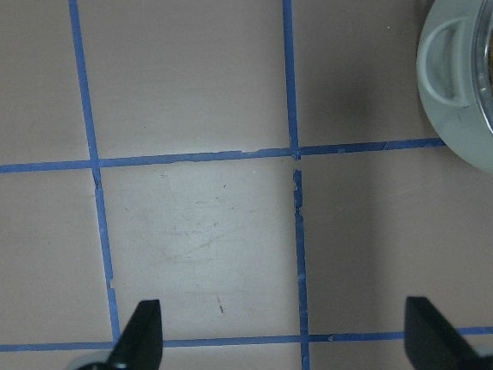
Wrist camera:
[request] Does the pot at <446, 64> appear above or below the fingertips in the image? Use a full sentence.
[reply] The pot at <446, 64> appears above the fingertips in the image.
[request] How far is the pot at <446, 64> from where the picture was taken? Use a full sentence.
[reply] The distance from the camera to the pot at <446, 64> comes out to 35.6 centimetres.
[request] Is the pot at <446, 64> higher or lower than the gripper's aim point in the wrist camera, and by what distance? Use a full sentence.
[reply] In the eye-in-hand camera, the up/down gap between the gripper's aim and the pot at <446, 64> is 12.6 centimetres up.
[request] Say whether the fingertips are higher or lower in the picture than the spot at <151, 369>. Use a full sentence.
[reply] The fingertips are higher in the picture.
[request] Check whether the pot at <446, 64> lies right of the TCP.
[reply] Yes
